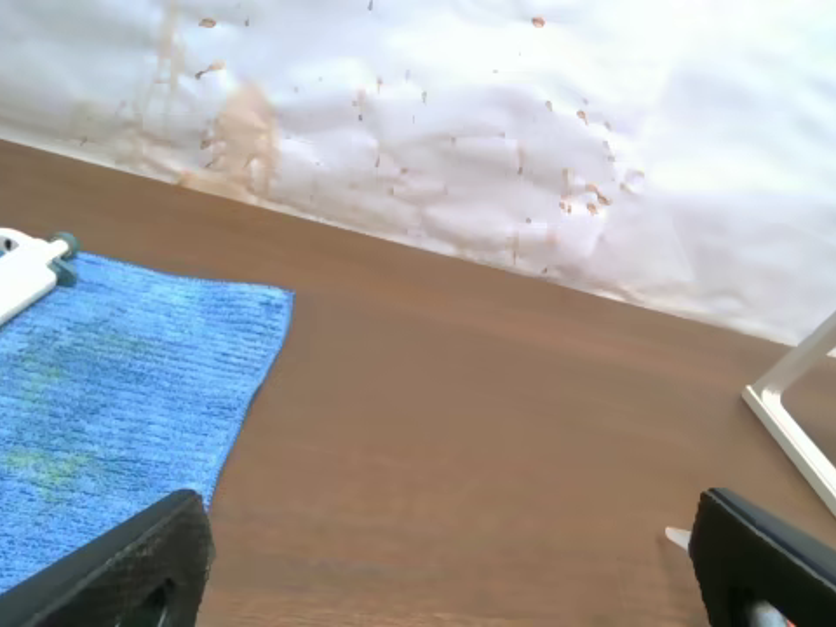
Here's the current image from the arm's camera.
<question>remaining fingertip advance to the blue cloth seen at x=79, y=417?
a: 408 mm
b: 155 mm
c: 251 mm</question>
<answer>b: 155 mm</answer>
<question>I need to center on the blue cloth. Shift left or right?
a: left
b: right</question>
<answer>a: left</answer>
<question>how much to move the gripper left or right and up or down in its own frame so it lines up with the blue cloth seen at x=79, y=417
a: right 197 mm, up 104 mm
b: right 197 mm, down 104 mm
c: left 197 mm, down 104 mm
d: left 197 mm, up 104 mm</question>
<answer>c: left 197 mm, down 104 mm</answer>
